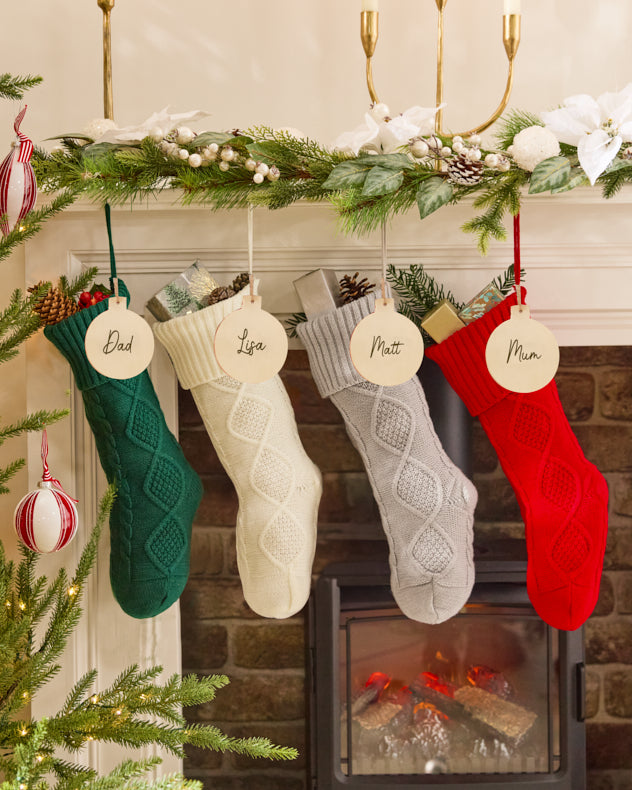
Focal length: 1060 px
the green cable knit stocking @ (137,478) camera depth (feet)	4.8
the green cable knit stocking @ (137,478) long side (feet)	1.4
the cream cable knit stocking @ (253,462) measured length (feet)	1.4
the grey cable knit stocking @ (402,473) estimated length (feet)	1.5
